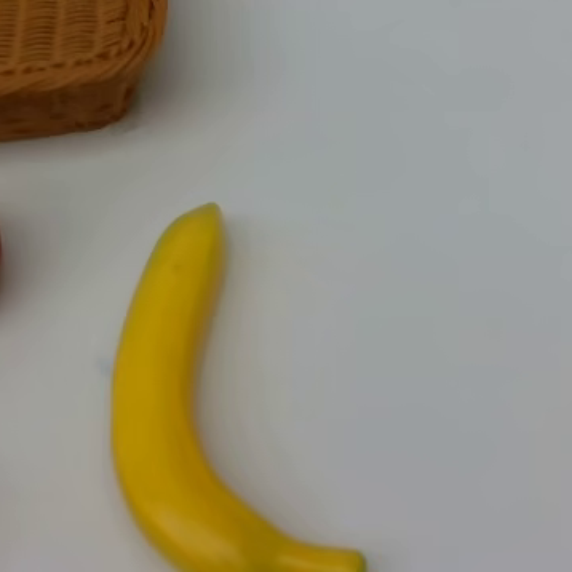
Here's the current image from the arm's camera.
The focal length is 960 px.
If we only count the gripper's forward direction, how far is the banana at [160, 397] from the fingertips? Round it. Tell me briefly. Answer: 9 in.
